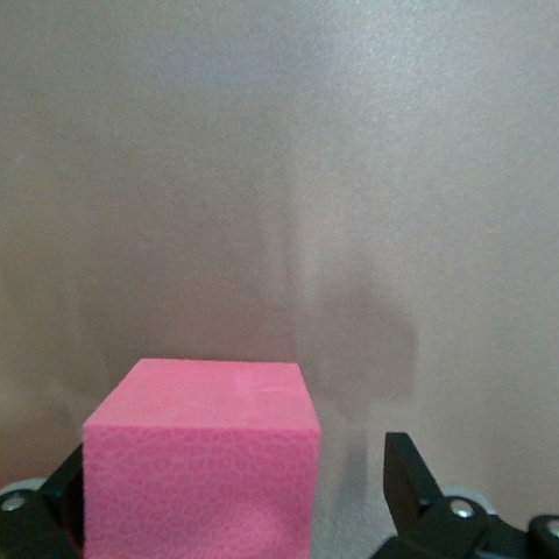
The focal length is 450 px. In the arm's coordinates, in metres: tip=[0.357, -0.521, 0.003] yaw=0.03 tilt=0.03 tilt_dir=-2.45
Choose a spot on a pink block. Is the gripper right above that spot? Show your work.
Pink block: pixel (200, 448)
Spot straight below the gripper: (252, 455)
Gap right in the picture ≈ -0.007 m
Gap up in the picture ≈ 0.026 m
Picture right, in the arm's axes = (cos(yaw), sin(yaw)) = (cos(0.03), sin(0.03)) = (1.000, 0.030)
Picture up, in the arm's axes = (-sin(yaw), cos(yaw)) = (-0.030, 1.000)
Move = gap right × picture right + gap up × picture up = -0.007 × (1.000, 0.030) + 0.026 × (-0.030, 1.000) = (-0.008, 0.026) m
New position = tip + move = (0.357, -0.521) + (-0.008, 0.026) = (0.349, -0.495) m
Length of the move = √((-0.008)² + 0.026²) = 0.027 m
Lined up (within 0.02 m)? 0.027 ≥ 0.02, so no
